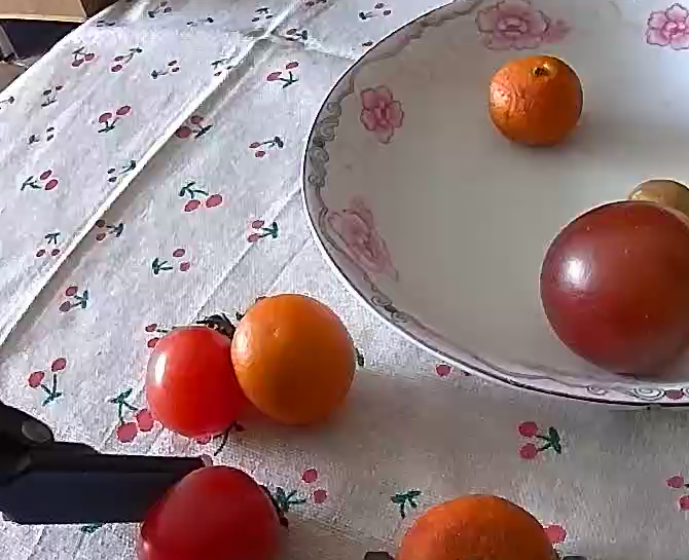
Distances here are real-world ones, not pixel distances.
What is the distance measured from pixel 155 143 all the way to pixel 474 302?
157mm

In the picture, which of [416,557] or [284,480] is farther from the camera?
[284,480]

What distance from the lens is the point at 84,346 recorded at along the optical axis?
23.6 centimetres

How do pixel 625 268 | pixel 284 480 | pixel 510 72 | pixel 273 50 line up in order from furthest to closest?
pixel 273 50 > pixel 510 72 > pixel 284 480 > pixel 625 268

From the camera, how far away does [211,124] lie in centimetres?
29.8

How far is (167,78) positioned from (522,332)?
21.2cm

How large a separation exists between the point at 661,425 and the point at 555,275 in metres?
0.048

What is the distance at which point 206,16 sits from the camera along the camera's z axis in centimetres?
36.0

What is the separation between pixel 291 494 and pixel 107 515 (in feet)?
0.157

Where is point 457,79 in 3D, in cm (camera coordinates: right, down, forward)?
(3.7, -7.1, 26.0)

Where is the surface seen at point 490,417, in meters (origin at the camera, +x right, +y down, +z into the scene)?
(0.037, 0.035, 0.192)

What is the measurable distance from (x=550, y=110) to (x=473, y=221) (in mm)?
44

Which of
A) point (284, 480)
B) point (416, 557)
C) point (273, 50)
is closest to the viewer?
point (416, 557)

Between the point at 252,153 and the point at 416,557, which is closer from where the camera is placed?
the point at 416,557

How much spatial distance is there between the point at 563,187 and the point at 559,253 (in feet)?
0.211

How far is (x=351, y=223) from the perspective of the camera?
21.0 cm

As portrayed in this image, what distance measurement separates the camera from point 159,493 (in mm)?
173

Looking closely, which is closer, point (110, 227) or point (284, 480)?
point (284, 480)

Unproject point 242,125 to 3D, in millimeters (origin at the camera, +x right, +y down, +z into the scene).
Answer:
(-41, -61, 295)

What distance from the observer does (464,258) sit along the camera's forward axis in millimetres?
218

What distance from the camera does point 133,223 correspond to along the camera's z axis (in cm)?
26.9

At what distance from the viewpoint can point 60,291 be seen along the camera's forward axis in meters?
0.255

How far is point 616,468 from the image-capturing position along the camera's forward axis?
17.4 centimetres
